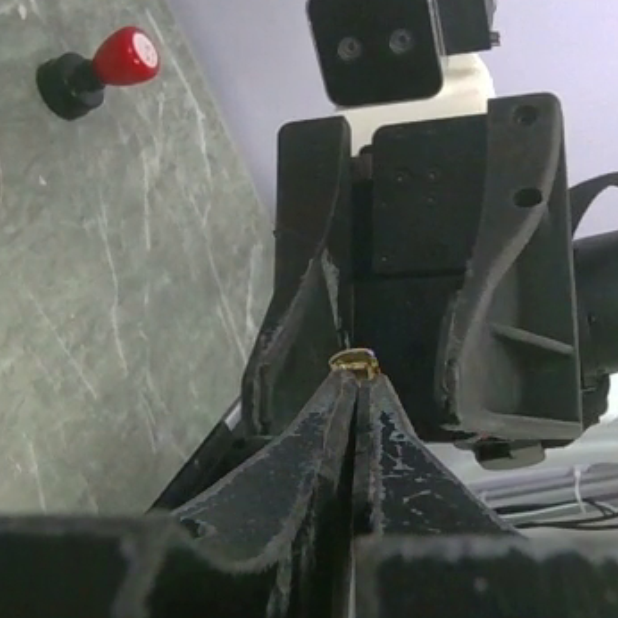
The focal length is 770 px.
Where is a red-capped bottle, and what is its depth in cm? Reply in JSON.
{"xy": [99, 66], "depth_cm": 49.8}
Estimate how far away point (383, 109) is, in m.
0.261
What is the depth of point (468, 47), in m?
0.259
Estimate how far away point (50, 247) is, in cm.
47.8
